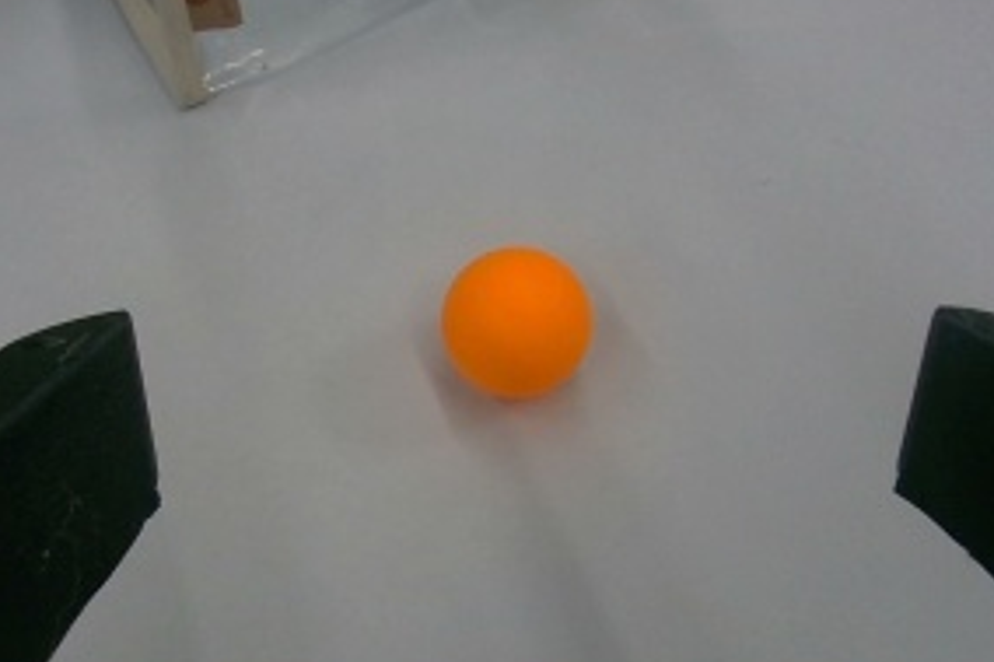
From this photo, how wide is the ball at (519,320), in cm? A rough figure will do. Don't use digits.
Four centimetres
